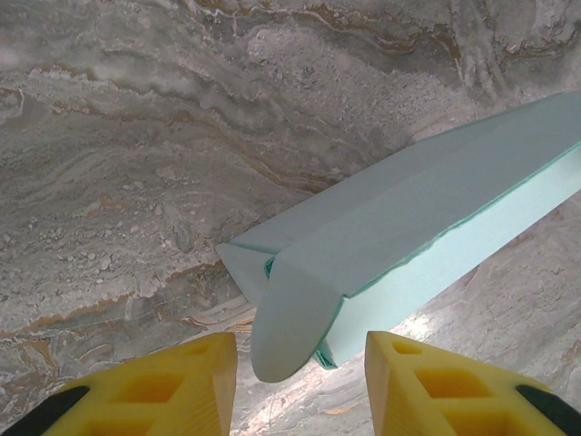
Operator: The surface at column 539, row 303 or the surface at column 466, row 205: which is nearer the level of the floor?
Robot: surface at column 539, row 303
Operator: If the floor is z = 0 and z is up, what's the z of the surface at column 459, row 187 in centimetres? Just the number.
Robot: 12.4
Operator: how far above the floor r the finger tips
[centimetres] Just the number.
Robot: 11.8
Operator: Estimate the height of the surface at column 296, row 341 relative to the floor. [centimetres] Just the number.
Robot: 12.6
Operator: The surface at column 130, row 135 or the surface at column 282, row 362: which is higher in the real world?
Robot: surface at column 282, row 362
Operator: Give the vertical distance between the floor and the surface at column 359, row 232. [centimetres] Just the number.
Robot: 11.8
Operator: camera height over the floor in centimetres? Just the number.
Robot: 20.8
